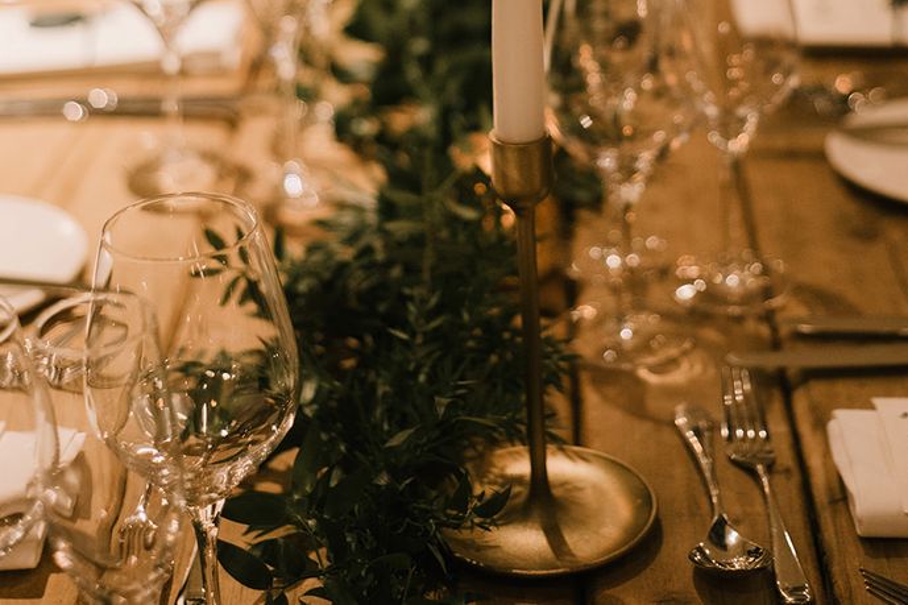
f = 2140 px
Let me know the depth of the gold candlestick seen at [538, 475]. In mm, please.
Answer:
952mm
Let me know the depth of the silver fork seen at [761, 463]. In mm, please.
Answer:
1001mm
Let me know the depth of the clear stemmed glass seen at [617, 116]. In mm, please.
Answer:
1093mm
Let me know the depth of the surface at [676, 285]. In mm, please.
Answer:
1163mm
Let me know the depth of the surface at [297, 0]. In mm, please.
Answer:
1272mm
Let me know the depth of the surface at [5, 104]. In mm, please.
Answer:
1386mm
